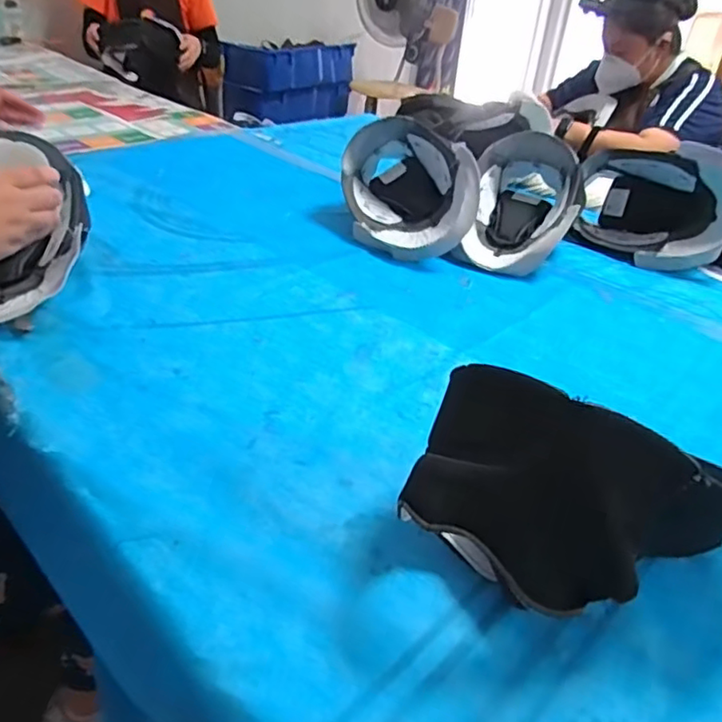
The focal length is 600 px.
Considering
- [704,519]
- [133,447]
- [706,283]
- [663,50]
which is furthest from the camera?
[663,50]

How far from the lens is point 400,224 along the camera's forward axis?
90.5 centimetres

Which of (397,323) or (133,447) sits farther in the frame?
(397,323)

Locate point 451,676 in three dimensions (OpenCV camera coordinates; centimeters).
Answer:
(5.7, 20.0, 38.3)

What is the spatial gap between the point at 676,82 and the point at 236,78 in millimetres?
1830

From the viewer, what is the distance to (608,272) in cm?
90.6

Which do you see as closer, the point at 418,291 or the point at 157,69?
the point at 418,291

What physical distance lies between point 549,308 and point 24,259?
65.1 cm

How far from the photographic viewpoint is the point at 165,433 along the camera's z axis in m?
0.54

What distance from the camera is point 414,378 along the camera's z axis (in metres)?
0.64

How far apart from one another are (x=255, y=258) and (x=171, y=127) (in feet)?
2.41

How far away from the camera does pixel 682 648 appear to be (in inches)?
15.95

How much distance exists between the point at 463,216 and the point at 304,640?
620 millimetres

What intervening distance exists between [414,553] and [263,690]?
147 millimetres

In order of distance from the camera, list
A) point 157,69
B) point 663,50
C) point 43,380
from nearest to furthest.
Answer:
point 43,380, point 663,50, point 157,69

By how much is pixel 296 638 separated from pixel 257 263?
559mm

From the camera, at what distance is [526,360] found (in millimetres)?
686

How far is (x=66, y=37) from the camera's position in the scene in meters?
2.30

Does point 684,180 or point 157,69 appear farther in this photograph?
point 157,69

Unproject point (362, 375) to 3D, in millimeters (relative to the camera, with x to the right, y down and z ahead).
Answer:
(1, 16, 640)

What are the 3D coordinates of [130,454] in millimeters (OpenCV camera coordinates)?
(-198, 80, 518)

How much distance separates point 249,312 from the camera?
73.8cm

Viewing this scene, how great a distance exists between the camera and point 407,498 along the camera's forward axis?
0.41 meters
